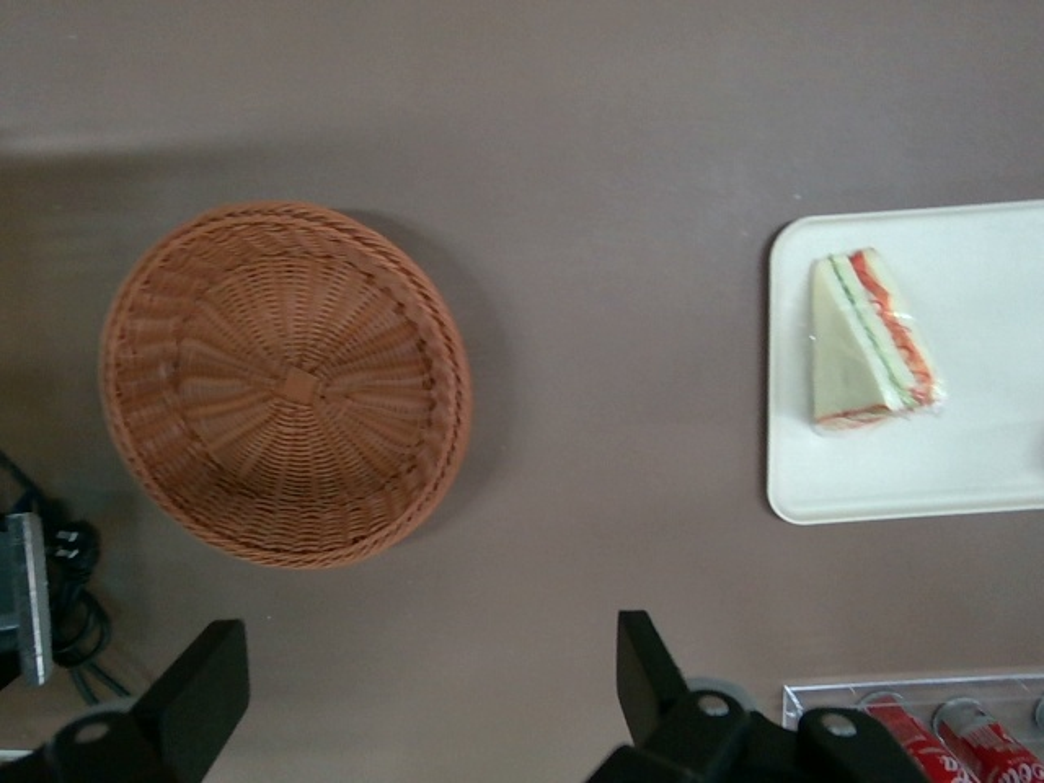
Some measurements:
The reddish-brown woven basket: how wide?
[A] 65 mm
[B] 287 mm
[C] 31 mm
[D] 137 mm

B

the depth at the reddish-brown woven basket?
[A] 255 mm
[B] 369 mm
[C] 533 mm
[D] 771 mm

C

Guess how far the tray at [966, 265] is from the lens.
[A] 520 mm
[B] 847 mm
[C] 196 mm
[D] 319 mm

A

